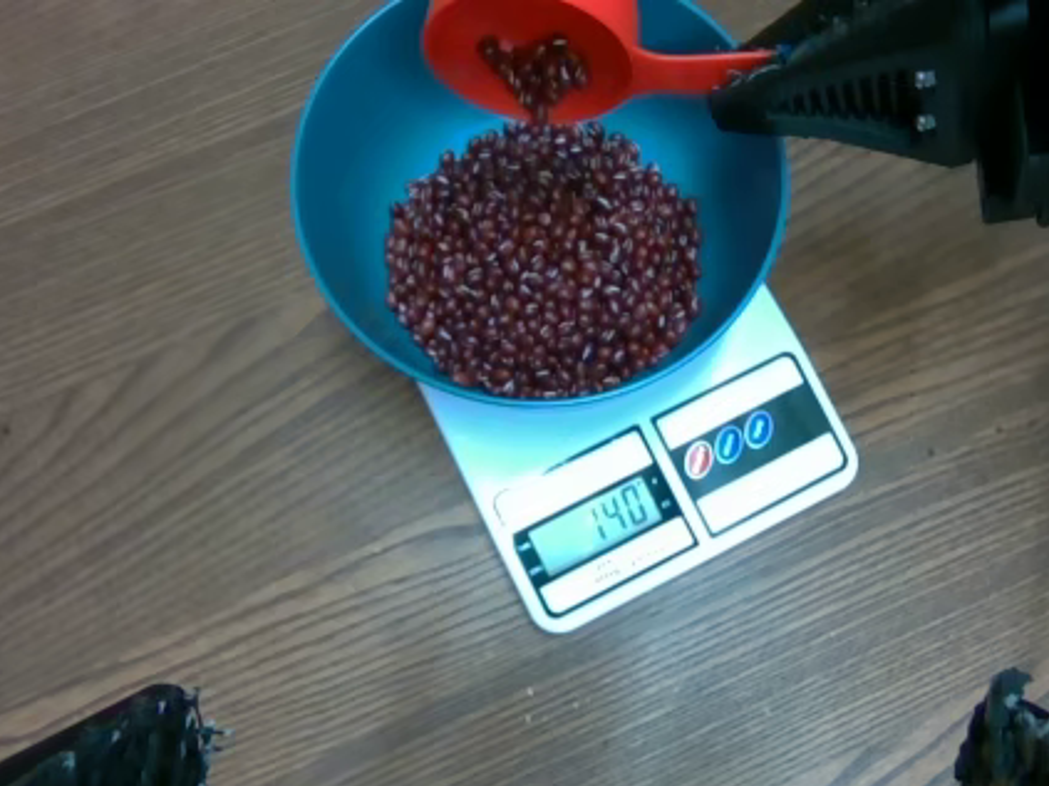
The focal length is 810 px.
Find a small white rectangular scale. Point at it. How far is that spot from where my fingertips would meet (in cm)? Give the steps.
Where the fingertips would meet: at (588, 733), depth ≈ 9.5 cm
Small white rectangular scale: at (633, 482), depth ≈ 33.4 cm
Ahead = object depth - fingertip depth = 33.4 - 9.5 = 23.9 cm
Right of the fingertips ≈ 1.6 cm
Down from the fingertips ≈ -2.0 cm
Distance = sqrt(ahead^2 + right^2 + down^2) = sqrt(23.9^2 + 1.6^2 + (-2.0)^2) = 24.0 cm
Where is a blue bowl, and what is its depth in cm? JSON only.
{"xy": [385, 115], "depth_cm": 30.8}
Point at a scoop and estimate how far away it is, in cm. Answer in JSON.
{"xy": [628, 73], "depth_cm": 24.1}
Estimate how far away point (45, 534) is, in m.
0.343
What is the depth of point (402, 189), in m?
0.328
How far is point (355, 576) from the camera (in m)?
0.342
